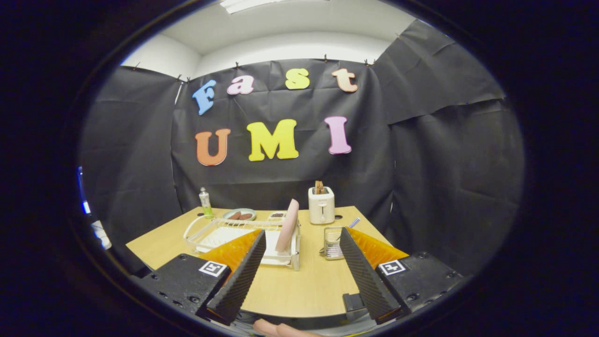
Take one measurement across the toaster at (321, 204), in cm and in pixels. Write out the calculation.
True span ≈ 12.0 cm
Opposite edges: (308, 205), (334, 204)
Span in the image = √((334 - 308)² + (205 - 204)²) = 26 px
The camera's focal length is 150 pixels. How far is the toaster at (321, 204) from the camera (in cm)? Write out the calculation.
Distance from the camera = focal length × true span / span in the image = 150 × 12.0 / 26 = 69.2 cm
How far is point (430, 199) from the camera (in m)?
0.609
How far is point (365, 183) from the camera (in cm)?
102.4
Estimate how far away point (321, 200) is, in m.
0.679
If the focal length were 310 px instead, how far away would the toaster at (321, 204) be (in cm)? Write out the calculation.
Distance from the camera = focal length × true span / span in the image = 310 × 12.0 / 26 = 143.1 cm
